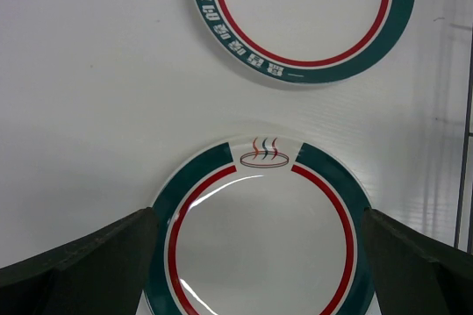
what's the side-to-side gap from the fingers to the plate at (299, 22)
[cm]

Right by 3.2 centimeters.

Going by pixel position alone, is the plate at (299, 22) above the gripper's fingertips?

Yes.

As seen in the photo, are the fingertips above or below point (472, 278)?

Above.

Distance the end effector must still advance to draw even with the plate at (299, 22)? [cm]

21.6 centimeters.

